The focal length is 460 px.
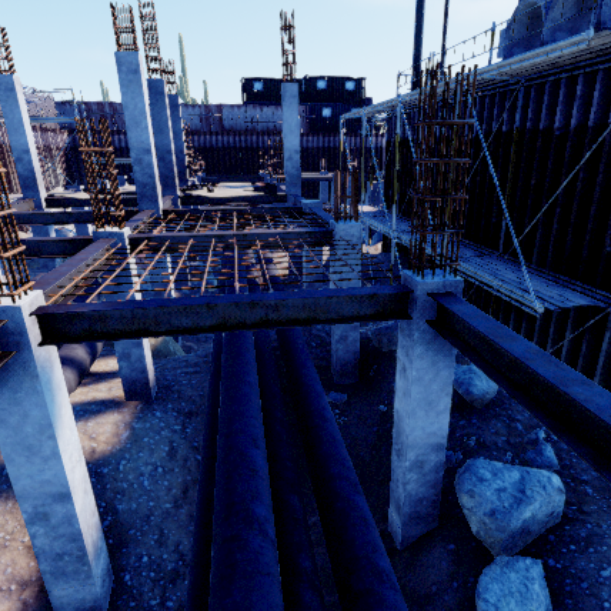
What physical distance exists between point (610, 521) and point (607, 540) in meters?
0.57

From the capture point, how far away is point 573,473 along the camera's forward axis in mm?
7193

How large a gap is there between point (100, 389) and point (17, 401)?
6.74 meters

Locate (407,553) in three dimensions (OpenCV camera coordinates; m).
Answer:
(1.60, 3.85, 6.75)

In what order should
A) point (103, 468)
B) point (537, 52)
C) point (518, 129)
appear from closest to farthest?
point (537, 52) < point (103, 468) < point (518, 129)

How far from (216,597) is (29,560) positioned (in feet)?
15.9

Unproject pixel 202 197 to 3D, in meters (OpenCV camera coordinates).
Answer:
(-4.19, -4.39, 19.60)

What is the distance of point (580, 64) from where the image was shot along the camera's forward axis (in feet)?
27.7

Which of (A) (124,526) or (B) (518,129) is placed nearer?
(A) (124,526)

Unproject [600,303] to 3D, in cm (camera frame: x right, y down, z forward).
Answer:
(517, -3, 766)

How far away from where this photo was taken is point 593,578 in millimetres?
5166

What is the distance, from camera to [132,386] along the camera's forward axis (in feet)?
35.3

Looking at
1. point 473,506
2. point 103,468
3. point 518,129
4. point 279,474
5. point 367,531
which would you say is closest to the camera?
point 367,531

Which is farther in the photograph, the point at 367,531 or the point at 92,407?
the point at 92,407

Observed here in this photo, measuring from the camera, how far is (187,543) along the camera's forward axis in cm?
778

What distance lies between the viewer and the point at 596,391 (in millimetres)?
3158

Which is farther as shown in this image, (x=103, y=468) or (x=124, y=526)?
(x=103, y=468)

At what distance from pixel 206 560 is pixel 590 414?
14.1 feet

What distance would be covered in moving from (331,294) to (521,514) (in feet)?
12.5

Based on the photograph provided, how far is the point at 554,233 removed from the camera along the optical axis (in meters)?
9.46

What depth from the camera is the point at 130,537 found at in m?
7.70

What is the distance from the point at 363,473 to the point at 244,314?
540 centimetres

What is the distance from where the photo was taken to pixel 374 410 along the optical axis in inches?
409
